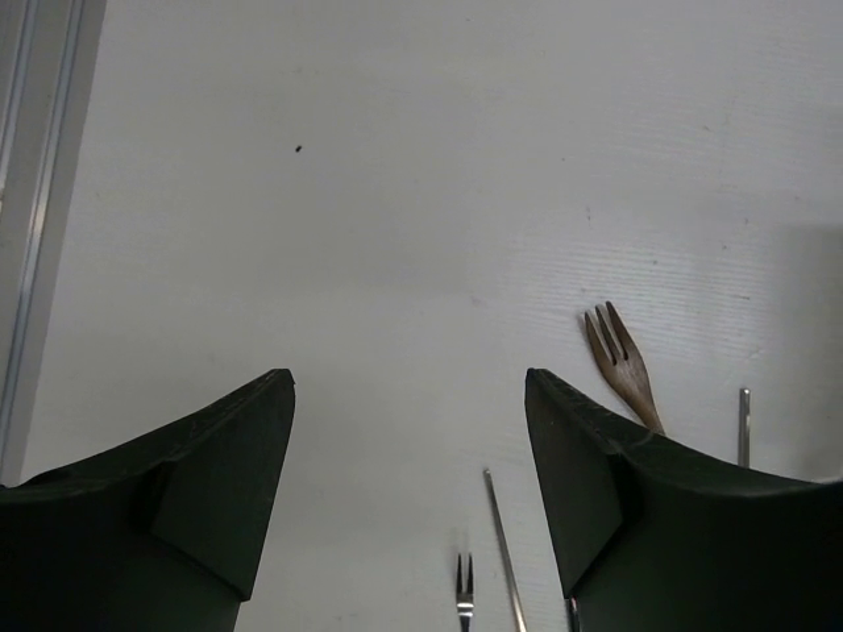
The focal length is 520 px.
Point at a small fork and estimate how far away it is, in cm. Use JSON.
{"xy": [464, 595], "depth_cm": 28.5}
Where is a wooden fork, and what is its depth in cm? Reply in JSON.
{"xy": [622, 368], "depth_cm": 28.7}
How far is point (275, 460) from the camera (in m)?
0.132
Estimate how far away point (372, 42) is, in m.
0.304
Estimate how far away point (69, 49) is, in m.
0.326
